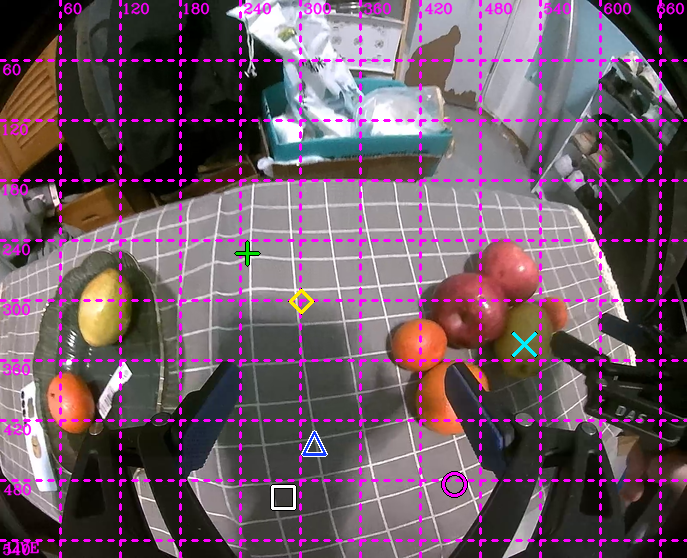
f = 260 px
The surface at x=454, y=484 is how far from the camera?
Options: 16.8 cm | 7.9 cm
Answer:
16.8 cm
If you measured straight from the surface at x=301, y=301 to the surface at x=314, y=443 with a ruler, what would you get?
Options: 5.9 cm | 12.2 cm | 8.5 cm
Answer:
12.2 cm
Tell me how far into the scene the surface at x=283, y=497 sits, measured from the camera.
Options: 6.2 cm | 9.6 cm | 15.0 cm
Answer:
15.0 cm
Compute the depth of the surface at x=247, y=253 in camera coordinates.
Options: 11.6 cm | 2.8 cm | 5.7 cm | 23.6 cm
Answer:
23.6 cm
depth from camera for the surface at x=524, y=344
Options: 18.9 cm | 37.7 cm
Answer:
18.9 cm
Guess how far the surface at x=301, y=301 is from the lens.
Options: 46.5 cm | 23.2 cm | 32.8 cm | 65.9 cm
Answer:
23.2 cm
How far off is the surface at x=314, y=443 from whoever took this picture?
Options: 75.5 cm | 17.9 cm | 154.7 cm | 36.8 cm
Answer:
17.9 cm
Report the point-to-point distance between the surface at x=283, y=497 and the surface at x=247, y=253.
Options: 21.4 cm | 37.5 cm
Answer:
21.4 cm
